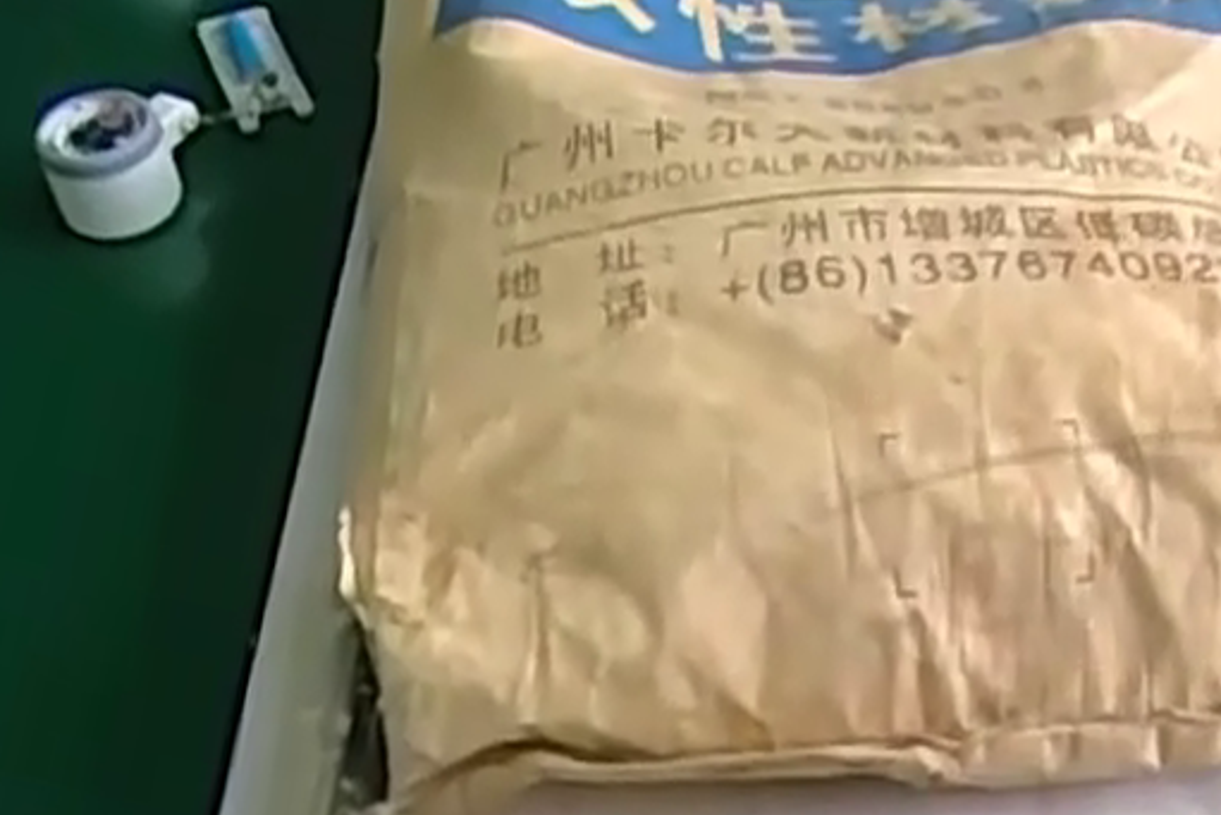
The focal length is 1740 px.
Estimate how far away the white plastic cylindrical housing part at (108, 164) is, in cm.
86.9
